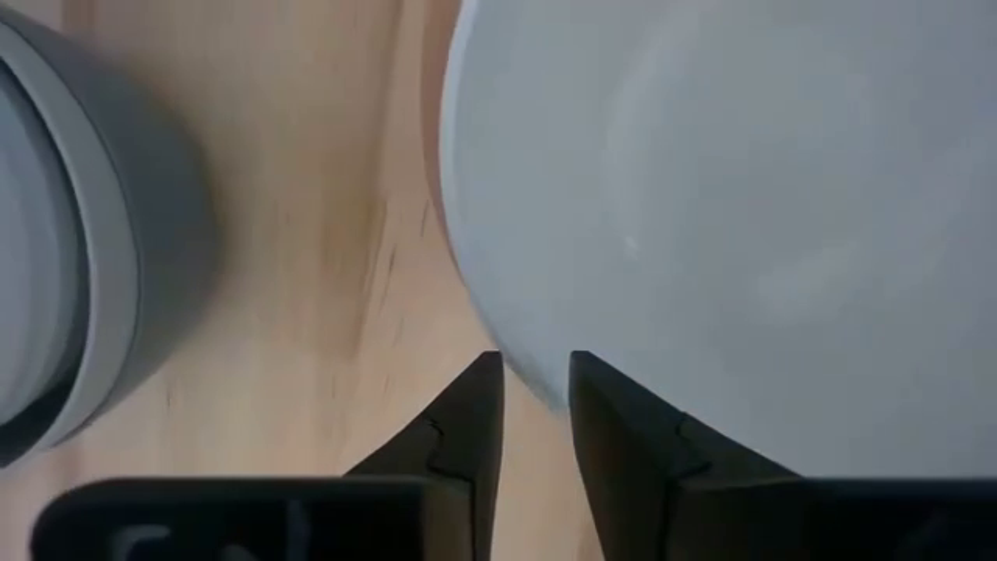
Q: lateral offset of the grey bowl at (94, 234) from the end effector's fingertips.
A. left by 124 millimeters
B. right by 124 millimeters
A. left by 124 millimeters
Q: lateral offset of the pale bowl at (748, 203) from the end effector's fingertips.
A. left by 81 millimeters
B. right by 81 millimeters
B. right by 81 millimeters
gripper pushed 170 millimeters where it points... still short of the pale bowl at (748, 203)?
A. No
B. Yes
A. No
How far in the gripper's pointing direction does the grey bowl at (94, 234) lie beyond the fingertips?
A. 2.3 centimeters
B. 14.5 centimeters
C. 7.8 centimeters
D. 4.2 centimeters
D. 4.2 centimeters
